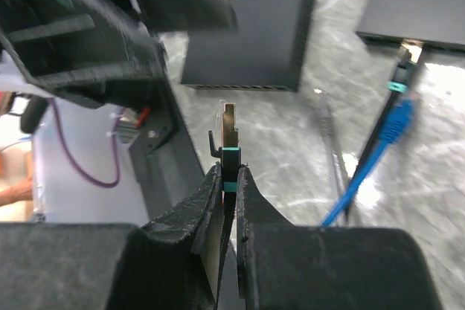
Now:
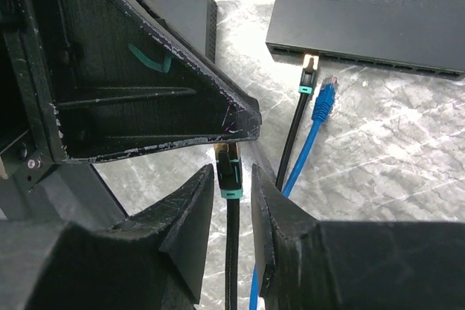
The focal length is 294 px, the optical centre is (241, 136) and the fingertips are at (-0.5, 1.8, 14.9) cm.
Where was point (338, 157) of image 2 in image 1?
[430, 173]
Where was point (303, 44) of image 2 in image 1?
[399, 33]
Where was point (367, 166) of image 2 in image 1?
out of view
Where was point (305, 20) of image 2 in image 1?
[407, 4]
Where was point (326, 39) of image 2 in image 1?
[432, 25]
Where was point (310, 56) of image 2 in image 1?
[406, 48]
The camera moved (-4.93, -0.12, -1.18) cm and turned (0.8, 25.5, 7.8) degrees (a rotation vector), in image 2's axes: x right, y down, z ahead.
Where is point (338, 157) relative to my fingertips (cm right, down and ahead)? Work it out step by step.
Same point in image 1: (430, 173)
Lens distortion: small
With the camera's turn undone = (430, 173) rotated by (-0.8, -25.5, -7.8) degrees = (282, 157)
Disparity in x = 282 - 338 = -56 px
Pixels from centre = 282 - 241 = 41 px
Depth = (focal length * move right - pixels from centre * move ahead) / disparity = (294 * (-4.93) - 41 * (-1.18)) / (-56) = (-1449.42 - (-48.38)) / (-56) = -1401.04 / (-56) = 25.0 cm
Right of the camera = (x - centre x) * depth / focal length = (338 - 241) * 25.0 / 294 = 8.2 cm
Down from the camera = (y - centre y) * depth / focal length = (157 - 136) * 25.0 / 294 = 1.8 cm
Offset = (right, down, depth) - fingertips = (8.2, 1.8, 25.0) - (-0.5, 1.8, 14.9) = (8.7, 0.0, 10.1) cm
Between the fingers? no
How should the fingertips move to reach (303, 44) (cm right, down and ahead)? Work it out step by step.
Same point in image 1: (399, 33)
Lens distortion: small
With the camera's turn undone = (399, 33) rotated by (-0.8, -25.5, -7.8) degrees = (242, 39)
Disparity in x = 242 - 303 = -61 px
Pixels from centre = 242 - 241 = 1 px
Depth = (focal length * move right - pixels from centre * move ahead) / disparity = (294 * (-4.93) - 1 * (-1.18)) / (-61) = (-1449.42 - (-1.18)) / (-61) = -1448.24 / (-61) = 23.7 cm
Right of the camera = (x - centre x) * depth / focal length = (303 - 241) * 23.7 / 294 = 5.0 cm
Down from the camera = (y - centre y) * depth / focal length = (44 - 136) * 23.7 / 294 = -7.4 cm
Offset = (right, down, depth) - fingertips = (5.0, -7.4, 23.7) - (-0.5, 1.8, 14.9) = (5.5, -9.2, 8.8) cm
Between the fingers? no
